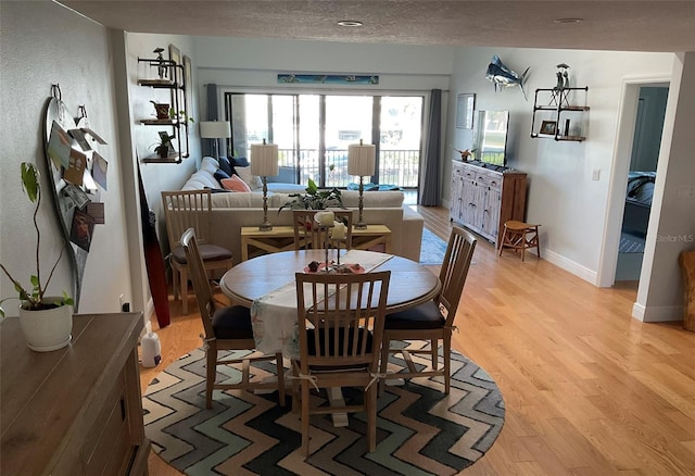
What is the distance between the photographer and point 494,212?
21.3ft

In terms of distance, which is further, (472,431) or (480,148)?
(480,148)

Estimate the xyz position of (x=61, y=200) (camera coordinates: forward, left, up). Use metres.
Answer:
(2.33, 1.28, 0.17)

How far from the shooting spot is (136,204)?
3.55 meters

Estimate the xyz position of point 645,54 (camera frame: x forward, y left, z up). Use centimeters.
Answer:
(443, -253, 156)

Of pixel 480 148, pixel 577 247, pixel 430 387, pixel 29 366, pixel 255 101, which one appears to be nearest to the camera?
pixel 29 366

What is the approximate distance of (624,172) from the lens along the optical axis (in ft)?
15.8

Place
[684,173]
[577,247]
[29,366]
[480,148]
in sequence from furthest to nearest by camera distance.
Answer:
1. [480,148]
2. [577,247]
3. [684,173]
4. [29,366]

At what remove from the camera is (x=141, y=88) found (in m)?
4.49

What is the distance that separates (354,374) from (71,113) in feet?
6.19

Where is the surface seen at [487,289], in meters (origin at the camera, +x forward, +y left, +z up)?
(4.93, -1.32, -0.49)

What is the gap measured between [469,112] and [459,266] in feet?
18.9

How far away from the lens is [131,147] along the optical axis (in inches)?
136

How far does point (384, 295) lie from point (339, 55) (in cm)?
717

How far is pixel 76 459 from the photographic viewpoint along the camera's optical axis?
1.21 m

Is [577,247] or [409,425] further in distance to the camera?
[577,247]

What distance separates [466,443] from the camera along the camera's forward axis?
2611 millimetres

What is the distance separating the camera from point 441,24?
8.92ft

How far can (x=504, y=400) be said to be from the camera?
301cm

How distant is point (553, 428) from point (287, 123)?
7.51 meters

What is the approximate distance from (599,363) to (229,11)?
123 inches

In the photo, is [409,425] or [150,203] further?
[150,203]

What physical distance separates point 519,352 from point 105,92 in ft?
10.5
